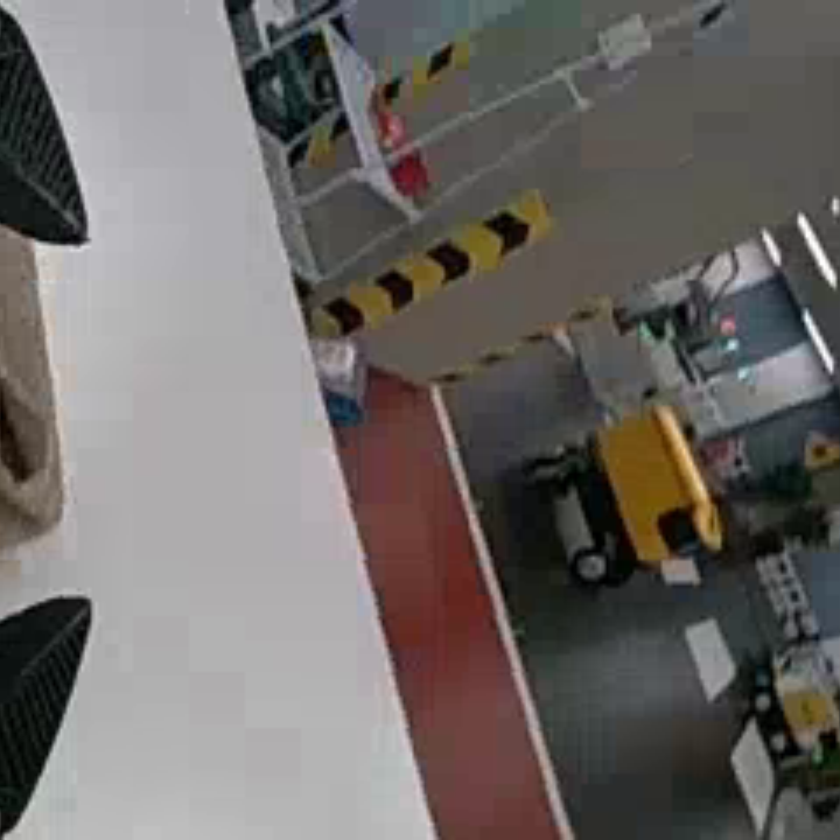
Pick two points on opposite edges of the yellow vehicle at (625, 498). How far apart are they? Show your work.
True size ~ 73.8 cm
Endpoints: (596, 431), (655, 566)
Size in the image = sqrt((655 - 596)**2 + (566 - 431)**2) = 147 px
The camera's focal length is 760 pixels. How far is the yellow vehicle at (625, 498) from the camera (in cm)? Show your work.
Depth = focal length * true size / size in the image = 760 * 73.8 / 147 = 381.6 cm
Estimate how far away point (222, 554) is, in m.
0.410
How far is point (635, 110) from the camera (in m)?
1.982
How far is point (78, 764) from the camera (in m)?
0.291
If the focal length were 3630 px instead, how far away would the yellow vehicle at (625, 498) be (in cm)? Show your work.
Depth = focal length * true size / size in the image = 3630 * 73.8 / 147 = 1822.4 cm
